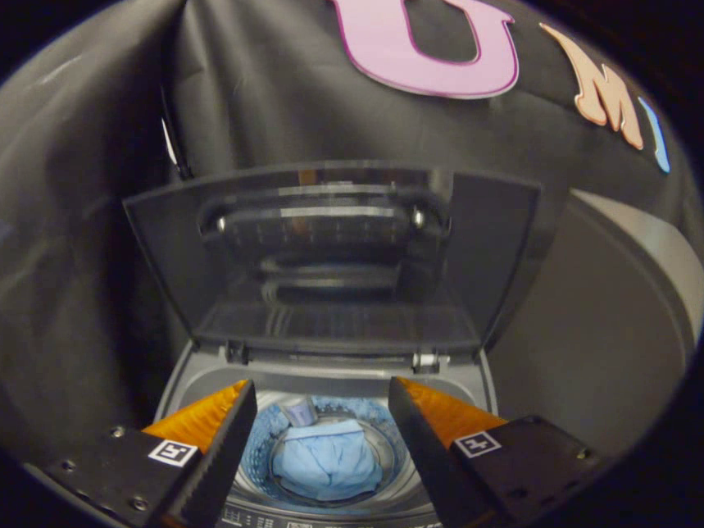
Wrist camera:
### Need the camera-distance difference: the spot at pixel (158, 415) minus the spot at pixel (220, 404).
approximately 0.082 m

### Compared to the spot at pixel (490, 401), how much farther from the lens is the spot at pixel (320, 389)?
approximately 0.059 m

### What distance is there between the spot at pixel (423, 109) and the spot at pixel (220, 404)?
approximately 0.445 m

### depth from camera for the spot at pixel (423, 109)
approximately 0.327 m

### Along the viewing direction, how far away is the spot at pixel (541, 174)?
approximately 0.357 m

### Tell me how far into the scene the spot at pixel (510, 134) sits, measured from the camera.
approximately 0.324 m

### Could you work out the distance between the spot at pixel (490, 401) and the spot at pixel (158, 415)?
approximately 0.341 m

